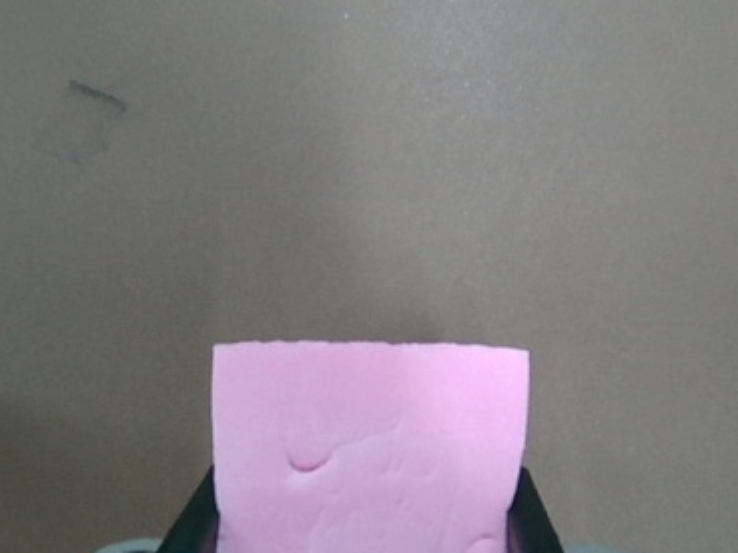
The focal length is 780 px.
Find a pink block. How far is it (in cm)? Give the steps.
Location: (365, 459)
Endpoints: (221, 521), (504, 540)
Span in pixels = sqrt((504 - 221)^2 + (540 - 521)^2) = 284 px
Actual span ≈ 4.9 cm
Distance from the camera = focal length * actual span / span in pixels = 780 * 4.9 / 284 = 13.5 cm
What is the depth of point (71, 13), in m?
0.245
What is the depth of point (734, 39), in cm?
25.4
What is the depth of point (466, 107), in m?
0.240
